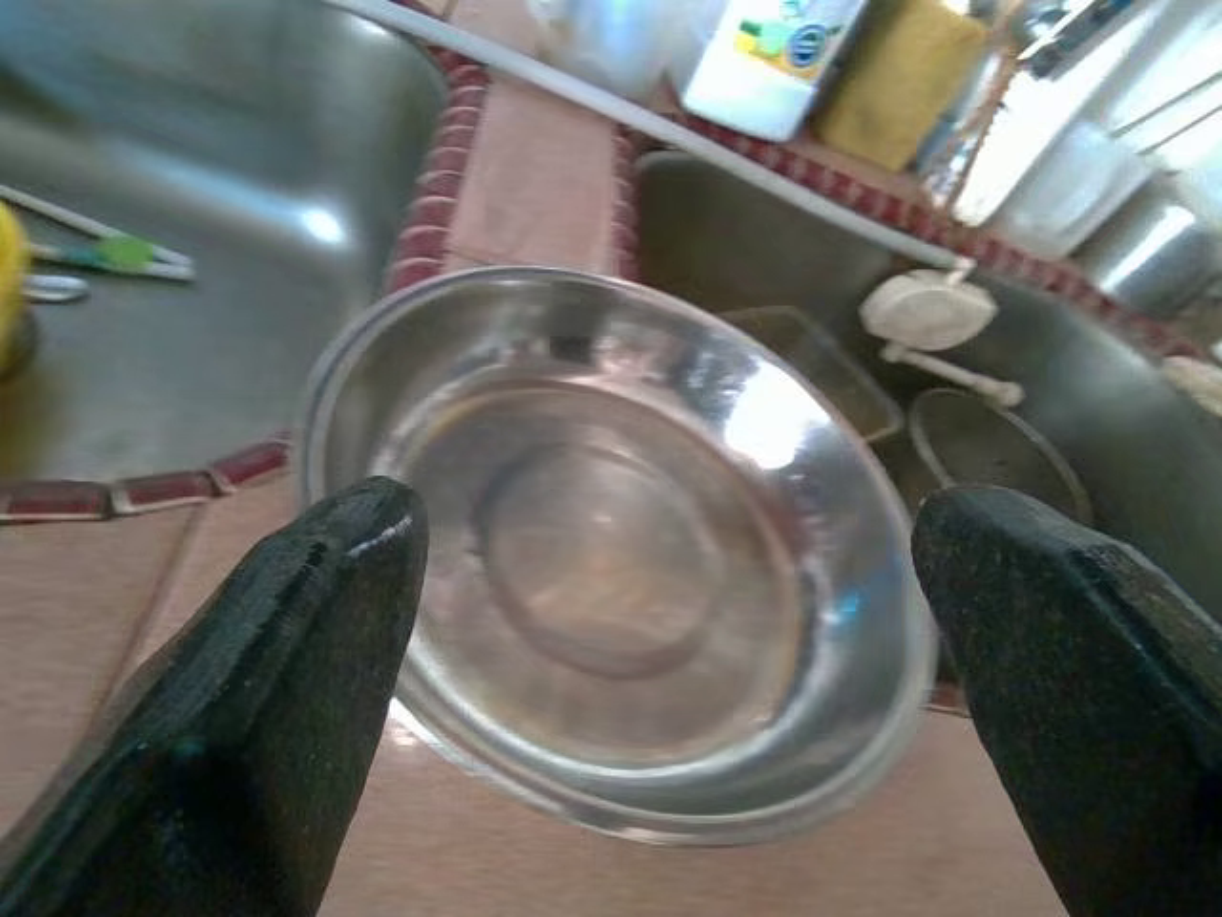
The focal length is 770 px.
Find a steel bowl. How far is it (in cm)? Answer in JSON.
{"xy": [613, 543], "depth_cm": 20.9}
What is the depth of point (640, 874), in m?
0.155
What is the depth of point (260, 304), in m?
0.421
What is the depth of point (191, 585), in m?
0.160
